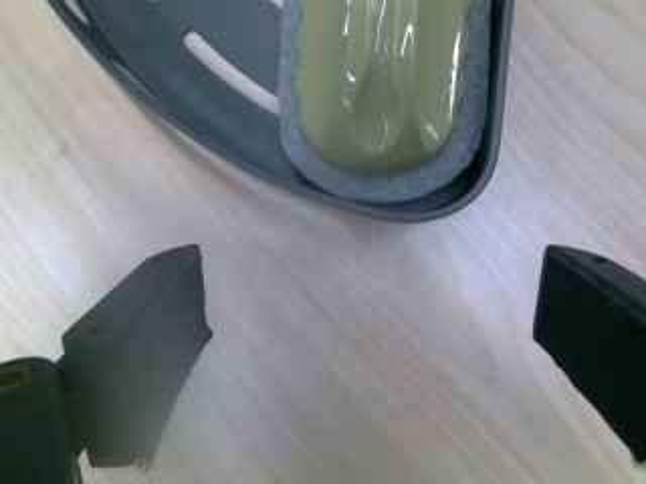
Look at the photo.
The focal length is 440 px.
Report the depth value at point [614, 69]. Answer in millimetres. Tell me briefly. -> The camera is separated from point [614, 69] by 181 millimeters.
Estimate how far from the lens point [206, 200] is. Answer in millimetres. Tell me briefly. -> Point [206, 200] has a depth from the camera of 200 millimeters.
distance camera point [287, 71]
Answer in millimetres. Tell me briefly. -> Point [287, 71] appears at a camera distance of 170 millimeters.
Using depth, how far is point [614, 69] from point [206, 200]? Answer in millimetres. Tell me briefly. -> A string stretched from point [614, 69] to point [206, 200] would measure 185 millimeters.
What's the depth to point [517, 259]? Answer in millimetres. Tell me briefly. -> From the viewpoint of this photo, point [517, 259] is 186 millimeters away.
